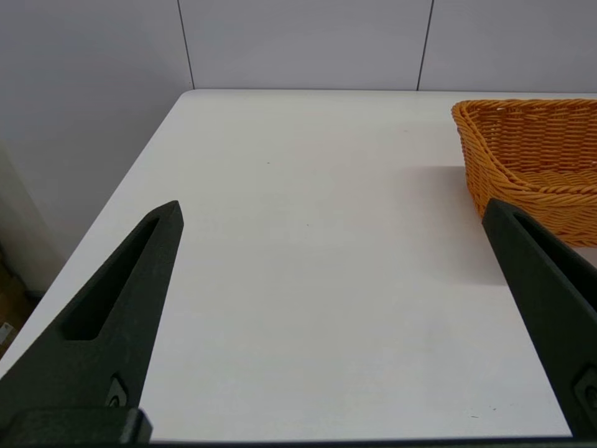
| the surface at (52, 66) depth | 72.3 centimeters |
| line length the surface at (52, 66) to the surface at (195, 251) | 55.4 centimeters |
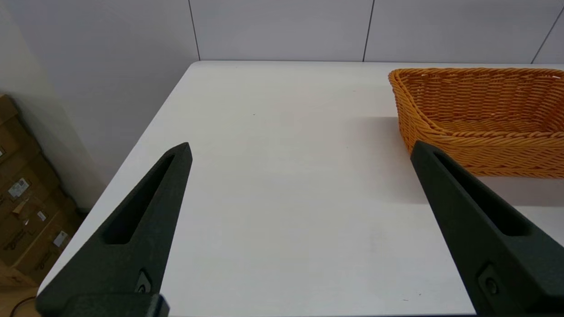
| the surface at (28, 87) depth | 87.7 centimeters |
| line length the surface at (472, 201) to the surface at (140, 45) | 79.9 centimeters |
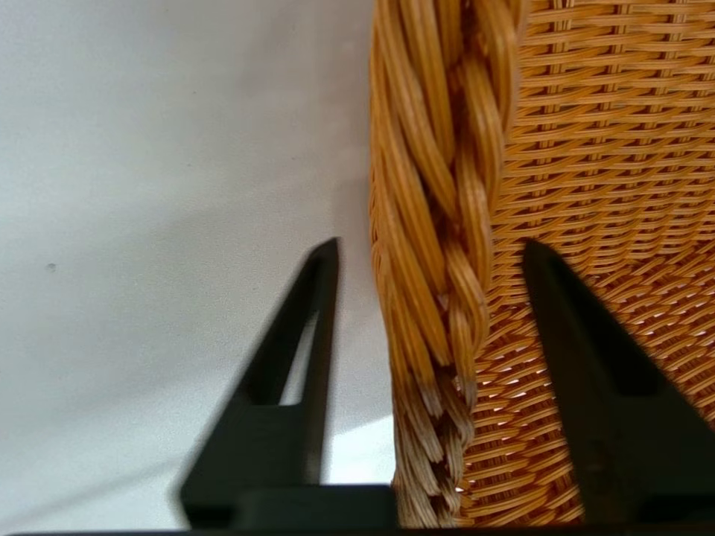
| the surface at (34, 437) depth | 16.2 centimeters |
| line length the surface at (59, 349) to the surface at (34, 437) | 3.6 centimeters |
